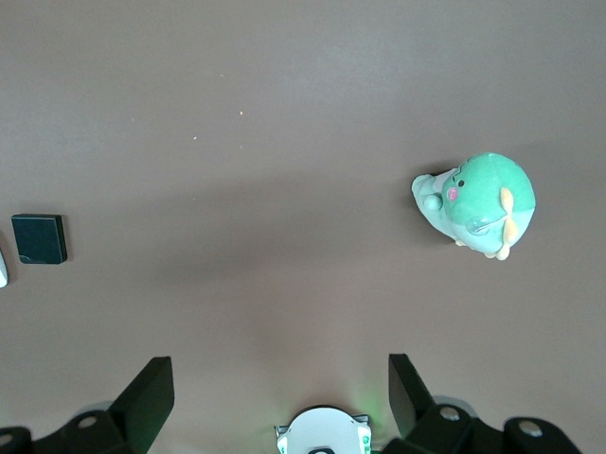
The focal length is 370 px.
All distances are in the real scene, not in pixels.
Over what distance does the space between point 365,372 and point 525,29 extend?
0.616m

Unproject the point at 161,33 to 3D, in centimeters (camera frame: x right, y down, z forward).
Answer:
(-20.9, -28.3, 52.7)

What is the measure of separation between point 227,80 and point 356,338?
19.15 inches

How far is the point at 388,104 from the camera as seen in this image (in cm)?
55.1

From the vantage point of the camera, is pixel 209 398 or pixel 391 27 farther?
pixel 209 398

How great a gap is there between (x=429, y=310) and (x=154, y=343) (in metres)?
0.506

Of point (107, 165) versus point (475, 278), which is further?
point (475, 278)

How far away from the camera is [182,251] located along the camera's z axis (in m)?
0.624

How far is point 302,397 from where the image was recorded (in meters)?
0.709

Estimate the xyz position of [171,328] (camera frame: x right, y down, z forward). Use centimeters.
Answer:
(-24.4, 18.3, 66.7)

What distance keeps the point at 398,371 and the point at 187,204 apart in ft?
1.724

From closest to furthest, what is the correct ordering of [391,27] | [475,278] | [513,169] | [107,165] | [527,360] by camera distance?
[513,169] → [391,27] → [107,165] → [475,278] → [527,360]

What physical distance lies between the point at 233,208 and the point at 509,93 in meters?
0.461

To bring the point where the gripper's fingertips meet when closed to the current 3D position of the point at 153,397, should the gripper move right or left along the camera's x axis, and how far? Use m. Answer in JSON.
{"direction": "left", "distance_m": 0.044}

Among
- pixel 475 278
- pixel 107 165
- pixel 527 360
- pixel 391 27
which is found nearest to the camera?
pixel 391 27

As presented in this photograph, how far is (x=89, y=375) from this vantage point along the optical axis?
2.297 feet

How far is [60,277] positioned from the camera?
2.106 ft

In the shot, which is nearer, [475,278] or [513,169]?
[513,169]

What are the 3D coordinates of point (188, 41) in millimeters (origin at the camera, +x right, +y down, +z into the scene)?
(-170, -273, 529)

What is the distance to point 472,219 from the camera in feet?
1.413

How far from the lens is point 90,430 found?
99 mm

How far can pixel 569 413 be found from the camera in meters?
0.714

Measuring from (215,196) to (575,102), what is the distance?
1.877 ft

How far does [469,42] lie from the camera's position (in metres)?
0.525

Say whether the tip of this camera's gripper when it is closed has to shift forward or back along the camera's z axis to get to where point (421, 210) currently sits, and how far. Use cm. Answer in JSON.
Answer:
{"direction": "forward", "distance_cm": 38.8}

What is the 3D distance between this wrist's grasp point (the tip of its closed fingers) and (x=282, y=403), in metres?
0.620

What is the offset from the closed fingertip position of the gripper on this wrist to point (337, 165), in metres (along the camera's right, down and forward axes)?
(0.062, -0.160, 0.415)
